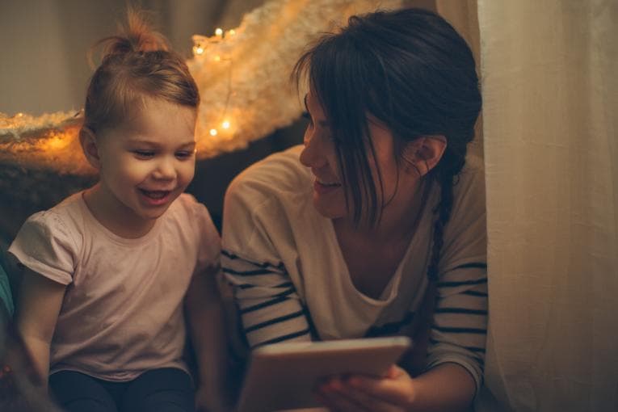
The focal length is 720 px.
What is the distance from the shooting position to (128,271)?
1.15 meters

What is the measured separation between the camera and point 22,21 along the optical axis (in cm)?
139

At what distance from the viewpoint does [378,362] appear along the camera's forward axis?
2.99 feet

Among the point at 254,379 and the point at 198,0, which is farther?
the point at 198,0

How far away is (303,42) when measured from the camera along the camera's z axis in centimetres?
130

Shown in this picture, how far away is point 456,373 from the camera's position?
3.64 feet

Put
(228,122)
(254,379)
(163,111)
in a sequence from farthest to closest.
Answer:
(228,122)
(163,111)
(254,379)

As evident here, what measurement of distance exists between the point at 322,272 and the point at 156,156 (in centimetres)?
32

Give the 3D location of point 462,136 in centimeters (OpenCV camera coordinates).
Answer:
(23, -10, 108)

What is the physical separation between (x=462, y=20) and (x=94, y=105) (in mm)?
610

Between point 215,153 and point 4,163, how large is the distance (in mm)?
364

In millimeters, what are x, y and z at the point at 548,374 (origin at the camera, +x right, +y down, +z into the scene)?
(357, 250, 1066)

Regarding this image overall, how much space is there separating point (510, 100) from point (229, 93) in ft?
1.72

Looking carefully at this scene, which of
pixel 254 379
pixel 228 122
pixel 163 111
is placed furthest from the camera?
pixel 228 122

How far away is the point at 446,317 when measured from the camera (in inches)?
45.2

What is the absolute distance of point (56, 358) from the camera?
1132mm

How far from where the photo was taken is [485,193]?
116 cm

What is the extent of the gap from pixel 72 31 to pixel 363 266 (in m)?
0.78

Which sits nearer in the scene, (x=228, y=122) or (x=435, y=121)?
(x=435, y=121)

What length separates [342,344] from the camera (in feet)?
2.72

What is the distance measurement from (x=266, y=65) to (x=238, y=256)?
37 cm

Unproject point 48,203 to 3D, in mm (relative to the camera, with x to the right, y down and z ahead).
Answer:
(-465, -4, 1282)
